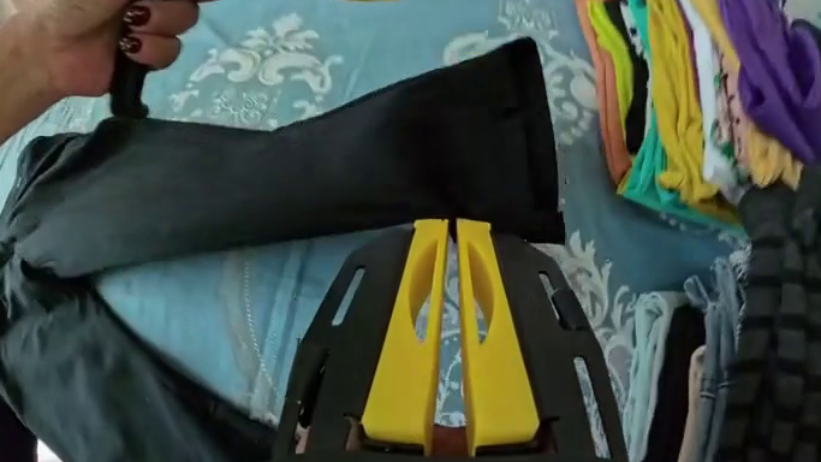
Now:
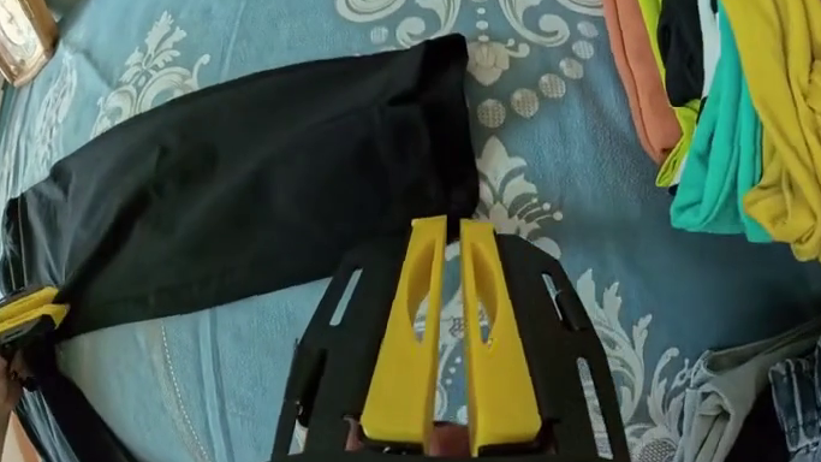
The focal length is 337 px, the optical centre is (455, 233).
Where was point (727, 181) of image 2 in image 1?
[650, 174]
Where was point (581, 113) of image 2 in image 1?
[579, 157]
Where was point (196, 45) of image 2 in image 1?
[328, 46]
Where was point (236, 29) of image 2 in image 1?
[366, 49]
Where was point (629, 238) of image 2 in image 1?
[600, 221]
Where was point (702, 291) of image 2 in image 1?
[641, 259]
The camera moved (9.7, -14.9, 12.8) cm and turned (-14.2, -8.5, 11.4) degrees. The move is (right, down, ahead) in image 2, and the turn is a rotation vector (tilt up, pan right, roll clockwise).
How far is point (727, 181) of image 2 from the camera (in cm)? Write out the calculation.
In image 1: (650, 174)
Lens distortion: too large to triangulate
Depth ≈ 11.9 cm
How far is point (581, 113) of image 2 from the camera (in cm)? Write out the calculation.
In image 1: (579, 157)
Lens distortion: too large to triangulate
Depth ≈ 22.5 cm
